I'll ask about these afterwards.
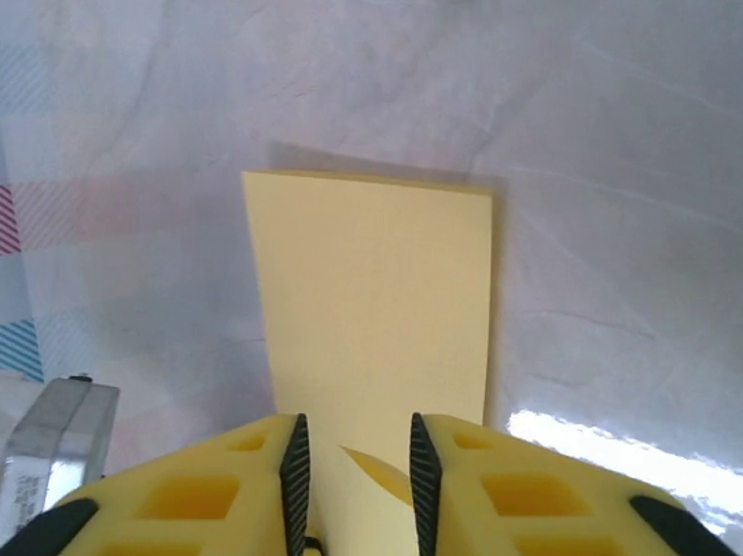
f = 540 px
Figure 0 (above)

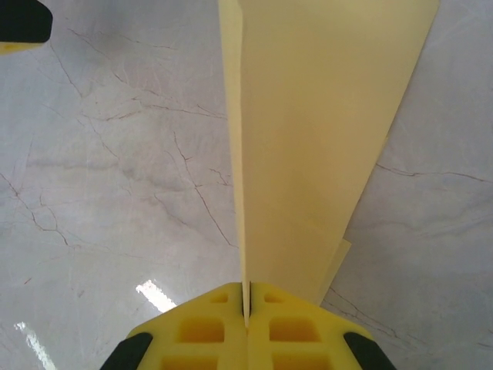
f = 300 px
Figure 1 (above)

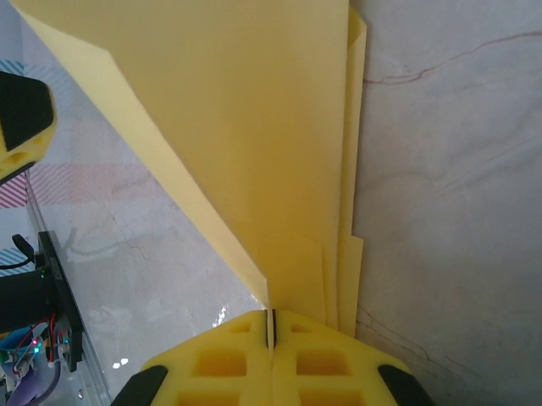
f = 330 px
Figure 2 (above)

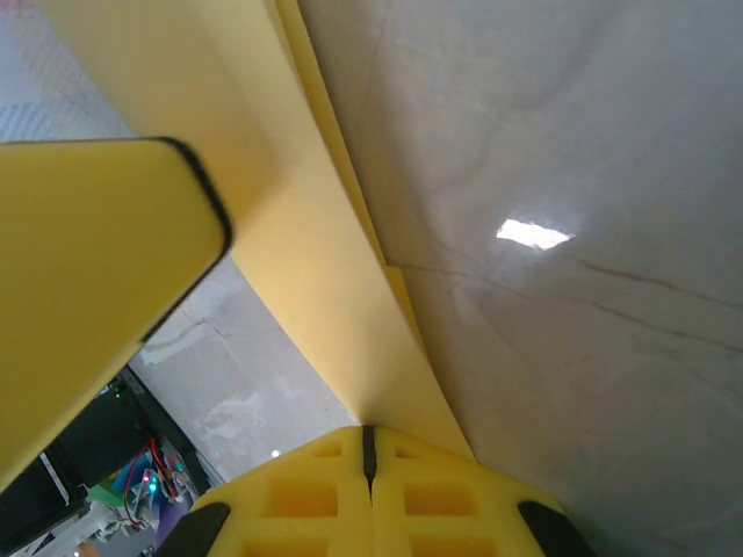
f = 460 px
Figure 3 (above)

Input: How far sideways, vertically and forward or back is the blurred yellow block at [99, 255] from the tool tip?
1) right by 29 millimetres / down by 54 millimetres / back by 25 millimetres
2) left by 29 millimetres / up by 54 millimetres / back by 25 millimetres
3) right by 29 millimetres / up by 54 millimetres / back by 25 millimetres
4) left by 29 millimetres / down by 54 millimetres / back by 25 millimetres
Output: 2) left by 29 millimetres / up by 54 millimetres / back by 25 millimetres
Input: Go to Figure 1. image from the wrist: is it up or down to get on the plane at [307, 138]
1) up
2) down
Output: 1) up
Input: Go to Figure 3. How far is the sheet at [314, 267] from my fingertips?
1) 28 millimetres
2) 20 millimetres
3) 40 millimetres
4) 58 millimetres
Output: 3) 40 millimetres
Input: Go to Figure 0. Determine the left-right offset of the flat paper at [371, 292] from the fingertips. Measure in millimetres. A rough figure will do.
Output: Right by 5 millimetres.
